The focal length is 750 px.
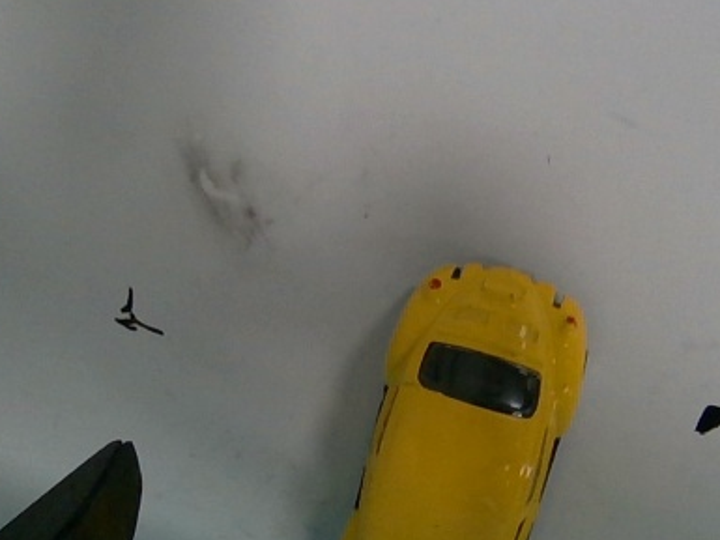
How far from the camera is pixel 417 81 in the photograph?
19.3cm

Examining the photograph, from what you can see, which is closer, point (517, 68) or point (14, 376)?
point (517, 68)

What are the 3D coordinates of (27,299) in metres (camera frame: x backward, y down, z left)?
(-0.222, 0.009, 0.100)

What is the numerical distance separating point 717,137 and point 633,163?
2.0cm

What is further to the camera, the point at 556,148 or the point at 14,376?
the point at 14,376

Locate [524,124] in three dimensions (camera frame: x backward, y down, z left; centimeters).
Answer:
(-18.9, -3.7, -4.1)

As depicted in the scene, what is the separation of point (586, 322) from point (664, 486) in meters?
0.048

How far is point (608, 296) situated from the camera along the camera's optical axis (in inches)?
7.46

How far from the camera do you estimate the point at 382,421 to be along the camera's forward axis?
0.175 meters

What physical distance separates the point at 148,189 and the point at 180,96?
27 mm

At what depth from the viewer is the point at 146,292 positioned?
0.703 feet

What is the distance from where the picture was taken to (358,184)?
19.9cm

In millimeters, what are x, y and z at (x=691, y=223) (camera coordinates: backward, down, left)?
(-184, -11, -82)

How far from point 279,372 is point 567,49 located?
0.114 metres

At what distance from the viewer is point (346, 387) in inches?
8.12

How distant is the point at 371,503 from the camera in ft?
0.564

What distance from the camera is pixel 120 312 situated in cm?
21.7

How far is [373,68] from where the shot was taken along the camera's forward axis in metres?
0.194

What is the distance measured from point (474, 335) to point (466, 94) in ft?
0.206

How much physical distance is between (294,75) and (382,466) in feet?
0.337
